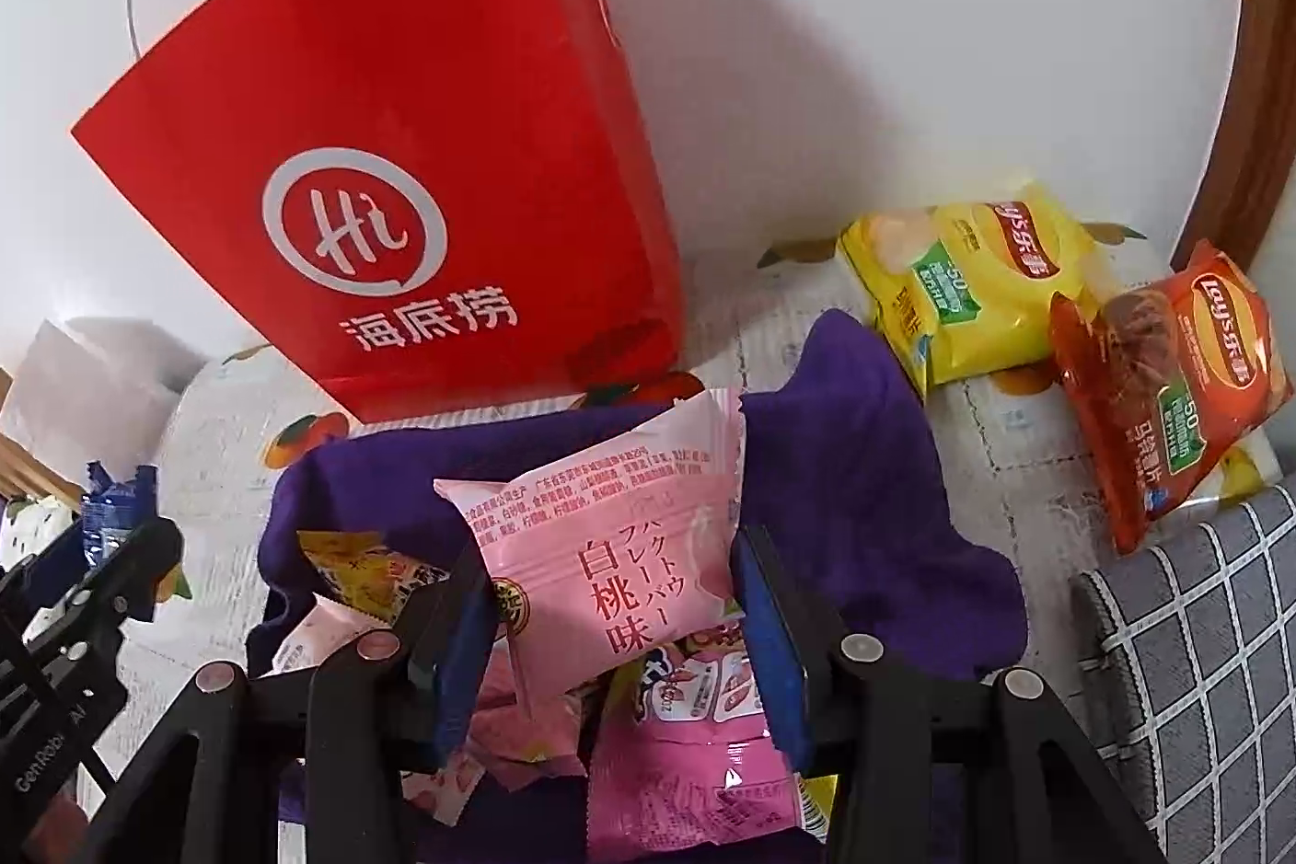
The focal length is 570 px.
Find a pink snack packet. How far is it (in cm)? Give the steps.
Location: (607, 546)
Edges: (590, 447), (667, 642)
Size in pixels = √((667 - 590)² + (642 - 447)²) = 210 px
Physical size ≈ 4.2 cm
Distance = focal length × physical size / size in pixels = 570 × 4.2 / 210 = 11.4 cm
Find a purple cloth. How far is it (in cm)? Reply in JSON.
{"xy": [841, 479], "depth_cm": 23.5}
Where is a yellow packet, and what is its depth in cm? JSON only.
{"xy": [959, 280], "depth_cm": 24.4}
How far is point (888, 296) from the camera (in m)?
0.269
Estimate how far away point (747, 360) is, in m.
0.317
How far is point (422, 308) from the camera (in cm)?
25.4
